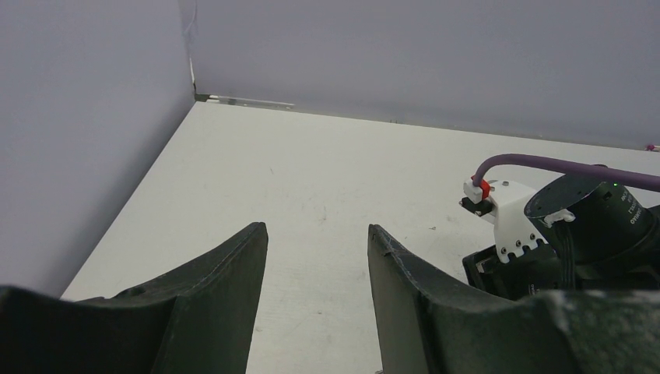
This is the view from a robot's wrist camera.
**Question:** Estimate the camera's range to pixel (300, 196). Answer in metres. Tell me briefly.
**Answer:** Pixel (300, 196) lies at roughly 0.525 metres from the camera.

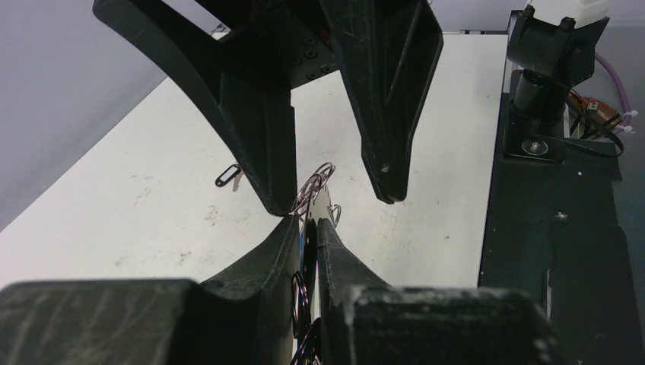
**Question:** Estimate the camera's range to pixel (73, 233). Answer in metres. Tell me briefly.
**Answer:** Pixel (73, 233) lies at roughly 0.500 metres from the camera.

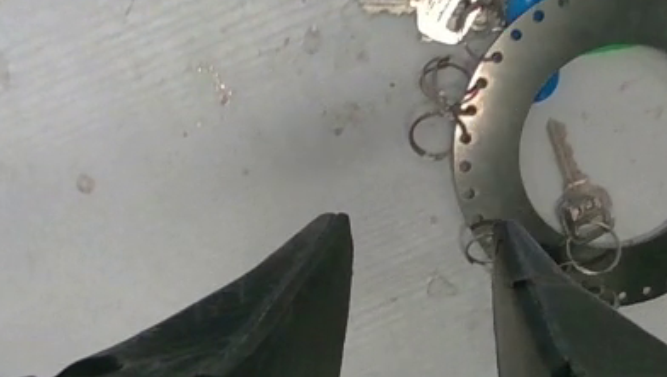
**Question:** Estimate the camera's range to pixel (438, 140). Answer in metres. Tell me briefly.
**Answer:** Pixel (438, 140) lies at roughly 0.294 metres from the camera.

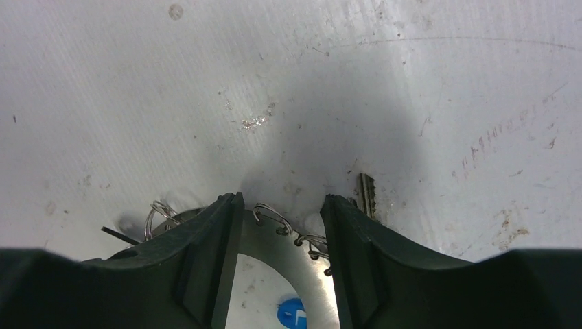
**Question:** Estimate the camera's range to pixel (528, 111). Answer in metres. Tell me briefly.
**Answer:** Pixel (528, 111) lies at roughly 0.124 metres from the camera.

